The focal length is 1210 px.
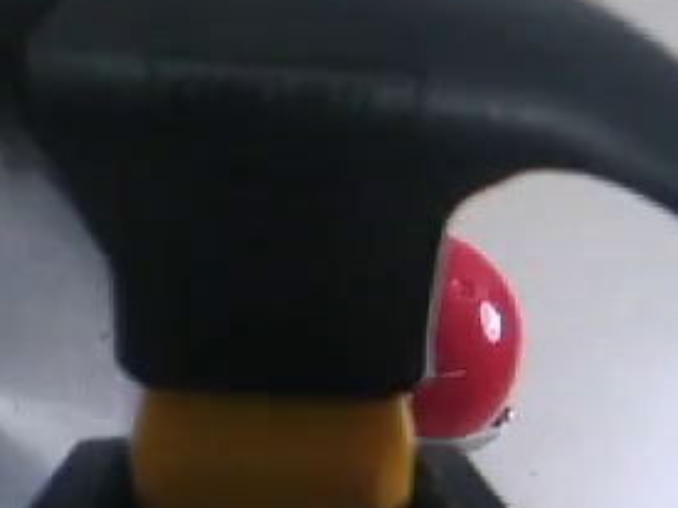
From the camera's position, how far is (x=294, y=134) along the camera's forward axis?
0.276 feet

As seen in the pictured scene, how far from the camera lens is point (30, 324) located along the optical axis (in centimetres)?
46.6

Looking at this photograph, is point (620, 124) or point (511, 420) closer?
point (620, 124)

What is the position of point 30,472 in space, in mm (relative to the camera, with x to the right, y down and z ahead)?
(-112, 79, 440)

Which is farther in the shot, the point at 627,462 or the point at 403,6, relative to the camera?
the point at 627,462

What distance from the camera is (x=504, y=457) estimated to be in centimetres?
55.3

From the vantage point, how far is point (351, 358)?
3.75 inches

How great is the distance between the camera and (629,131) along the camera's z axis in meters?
0.091

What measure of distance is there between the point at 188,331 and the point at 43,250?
0.400 m

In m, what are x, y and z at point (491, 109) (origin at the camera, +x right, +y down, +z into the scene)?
(0.011, -0.010, 0.086)

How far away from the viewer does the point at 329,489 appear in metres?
0.097

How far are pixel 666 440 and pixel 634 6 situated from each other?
0.300 metres

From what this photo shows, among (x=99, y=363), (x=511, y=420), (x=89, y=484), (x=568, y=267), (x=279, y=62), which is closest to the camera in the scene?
(x=279, y=62)

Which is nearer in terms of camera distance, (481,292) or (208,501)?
(208,501)

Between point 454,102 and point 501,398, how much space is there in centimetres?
42.8

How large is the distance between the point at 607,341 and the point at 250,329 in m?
0.547

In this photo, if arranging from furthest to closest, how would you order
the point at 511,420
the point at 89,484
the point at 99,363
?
the point at 511,420 → the point at 99,363 → the point at 89,484

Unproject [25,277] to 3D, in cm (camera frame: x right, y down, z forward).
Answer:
(-12.3, 0.9, 47.2)

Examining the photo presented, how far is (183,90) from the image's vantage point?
82mm

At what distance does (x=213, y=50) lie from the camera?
8.2 cm

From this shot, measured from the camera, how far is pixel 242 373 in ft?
0.312
